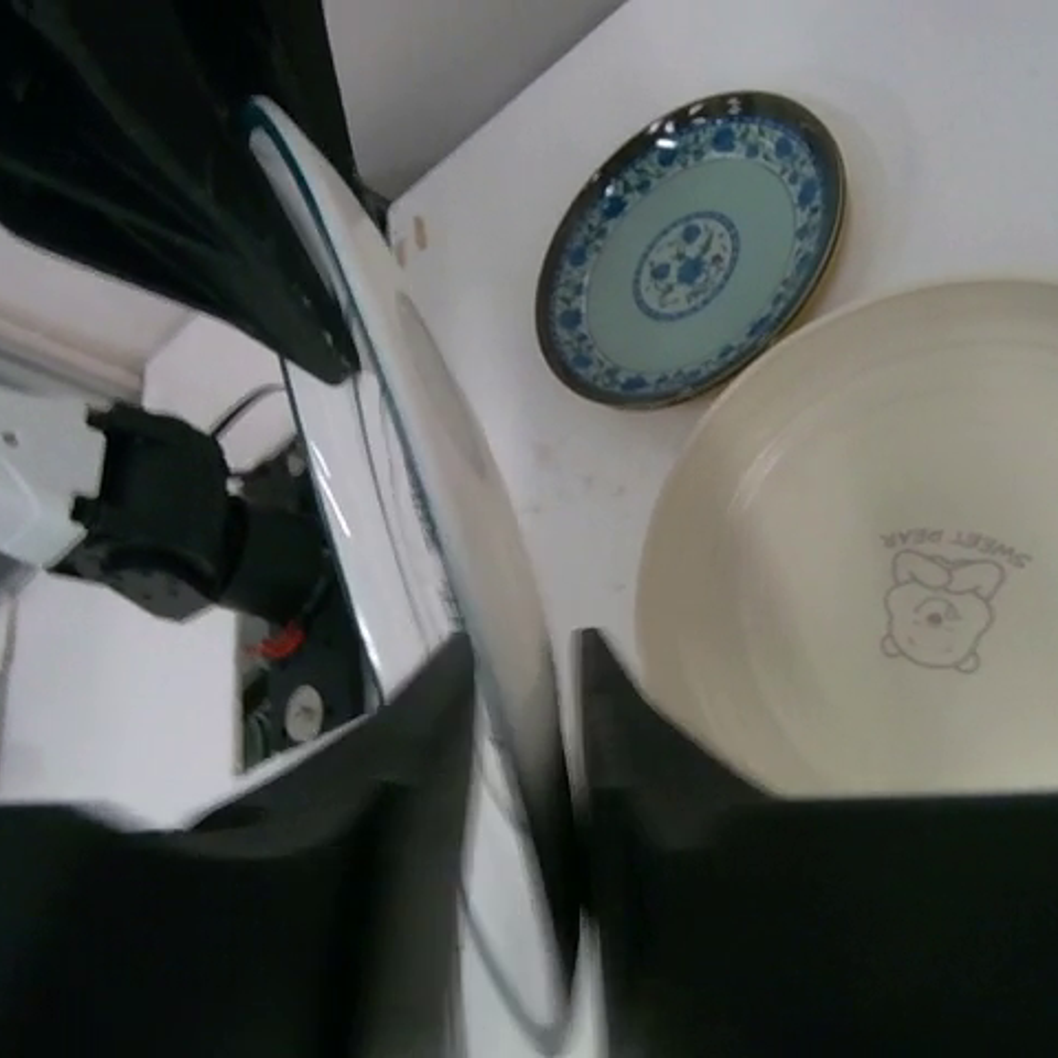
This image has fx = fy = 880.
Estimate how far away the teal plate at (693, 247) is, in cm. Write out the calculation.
Physical size: about 14.9 cm
Opposite edges: (562, 379), (819, 121)
Apparent size = sqrt((819 - 562)^2 + (379 - 121)^2) = 364 px
Distance from the camera = focal length * physical size / apparent size = 880 * 14.9 / 364 = 36.0 cm
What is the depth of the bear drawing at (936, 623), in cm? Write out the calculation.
Physical size: about 3.4 cm
Opposite edges: (927, 667), (950, 561)
Apparent size = sqrt((950 - 927)^2 + (667 - 561)^2) = 108 px
Distance from the camera = focal length * physical size / apparent size = 880 * 3.4 / 108 = 27.7 cm
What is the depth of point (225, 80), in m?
0.16
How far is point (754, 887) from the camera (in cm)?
3.2
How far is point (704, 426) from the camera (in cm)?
31.3
